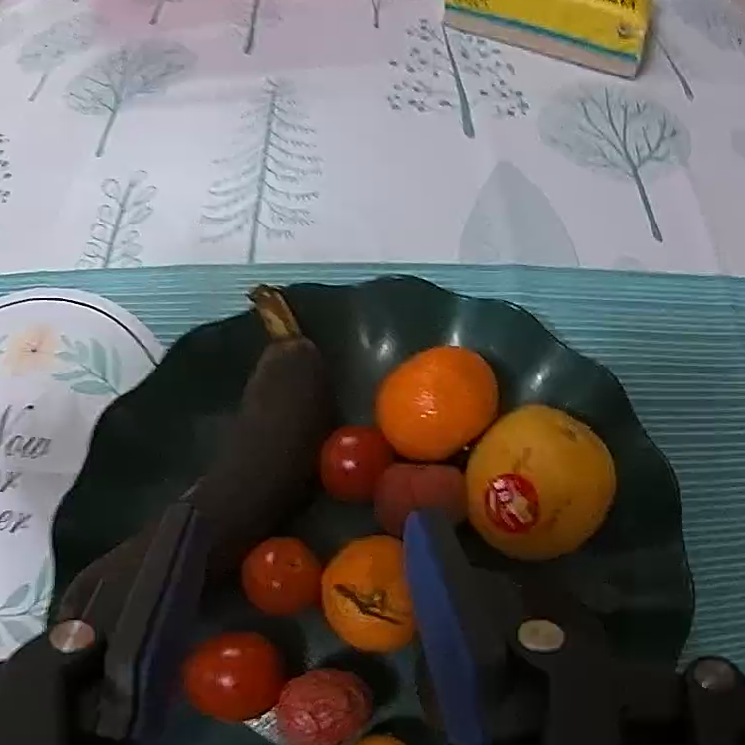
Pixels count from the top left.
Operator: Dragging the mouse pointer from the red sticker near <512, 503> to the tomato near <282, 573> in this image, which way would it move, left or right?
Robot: left
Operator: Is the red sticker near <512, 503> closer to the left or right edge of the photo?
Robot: right
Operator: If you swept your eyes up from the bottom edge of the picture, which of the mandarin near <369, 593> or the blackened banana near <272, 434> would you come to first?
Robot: the mandarin
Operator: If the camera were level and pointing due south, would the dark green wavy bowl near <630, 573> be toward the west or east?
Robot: west
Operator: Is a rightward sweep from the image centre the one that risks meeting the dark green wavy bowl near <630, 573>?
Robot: yes
